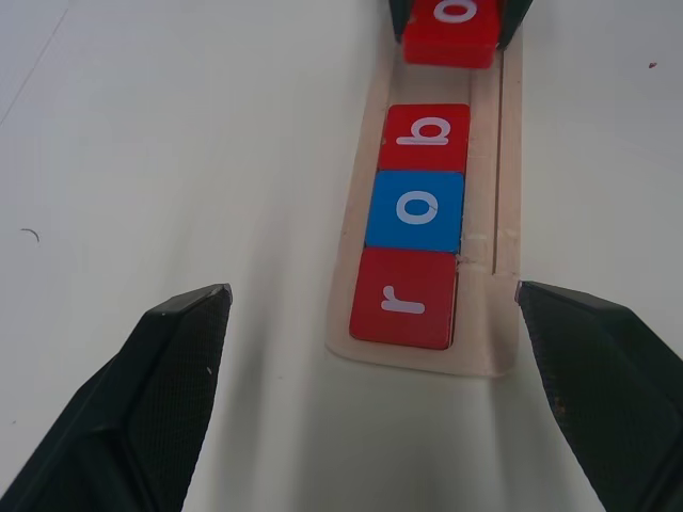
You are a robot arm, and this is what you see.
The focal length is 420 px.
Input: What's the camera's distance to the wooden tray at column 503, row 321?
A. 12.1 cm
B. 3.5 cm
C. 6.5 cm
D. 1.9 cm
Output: A
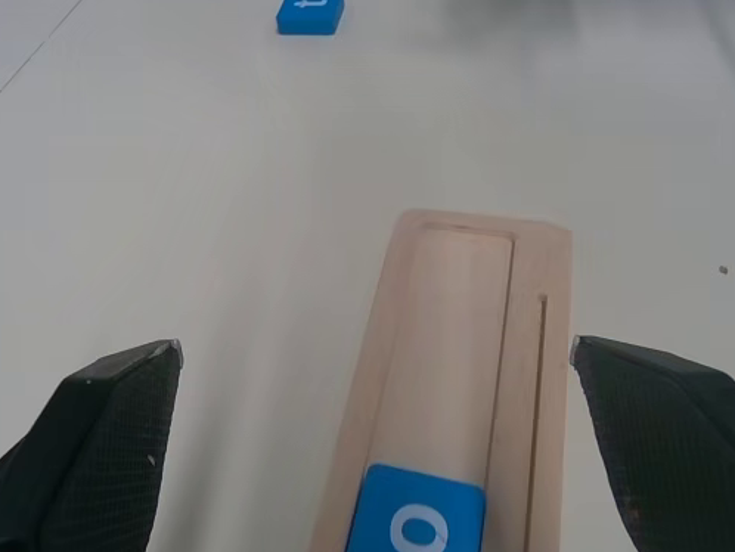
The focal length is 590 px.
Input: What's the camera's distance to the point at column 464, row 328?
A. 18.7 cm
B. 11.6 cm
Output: A
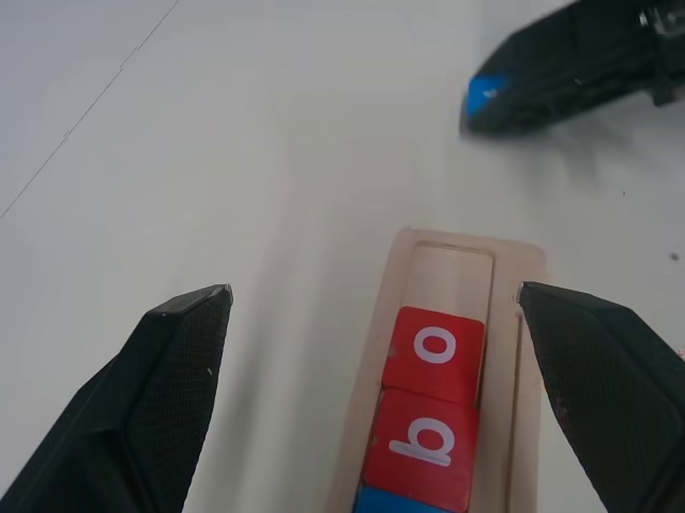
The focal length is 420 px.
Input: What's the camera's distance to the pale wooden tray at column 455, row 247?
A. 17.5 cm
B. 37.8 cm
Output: A
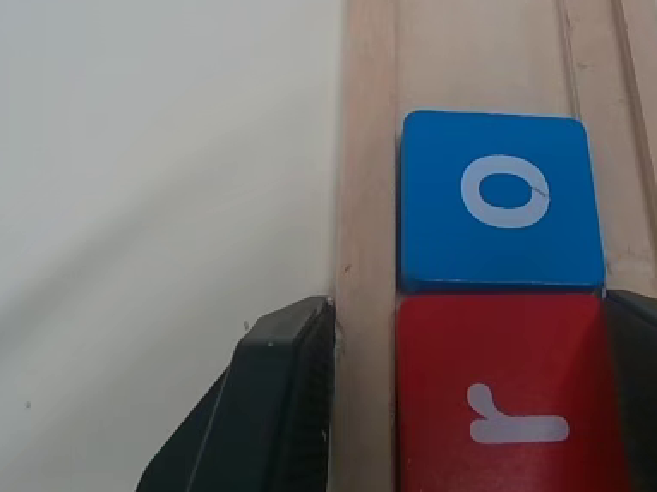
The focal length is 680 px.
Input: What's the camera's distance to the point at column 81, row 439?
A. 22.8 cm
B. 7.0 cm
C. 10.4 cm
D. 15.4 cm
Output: C
